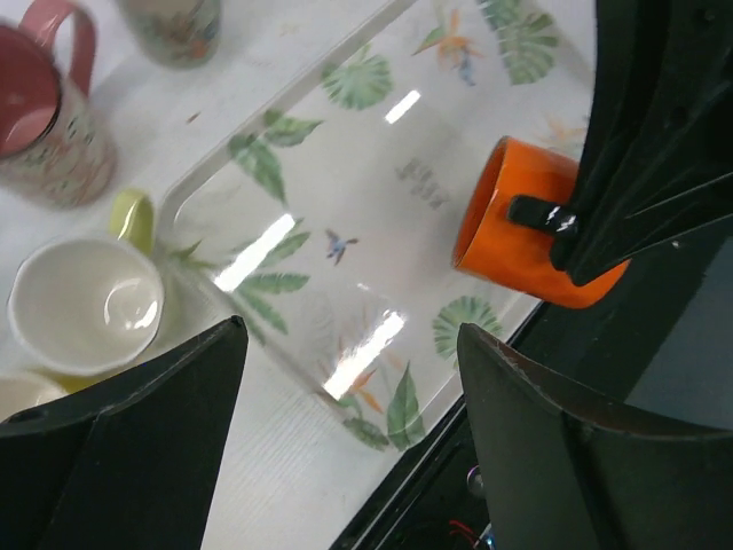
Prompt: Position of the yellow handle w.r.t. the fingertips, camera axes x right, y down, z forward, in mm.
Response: (-145, -60, 141)

